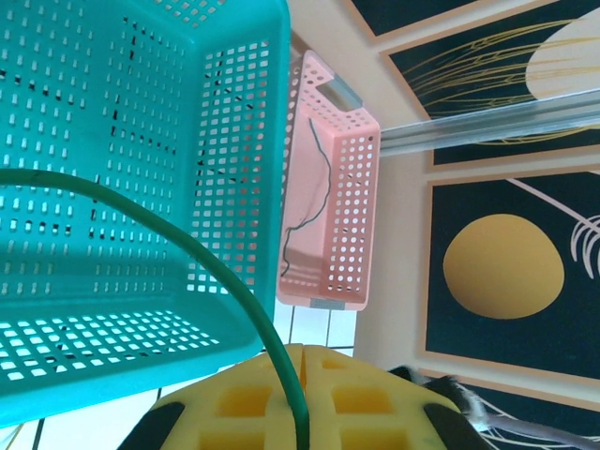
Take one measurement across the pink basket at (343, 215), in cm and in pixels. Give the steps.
Physical span ≈ 29.5 cm
Edges: (322, 307), (337, 76)
Span in the image = √((337 − 322)² + (307 − 76)²) = 231 px
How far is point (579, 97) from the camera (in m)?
0.579
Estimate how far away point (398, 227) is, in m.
0.737
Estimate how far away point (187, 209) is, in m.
0.377
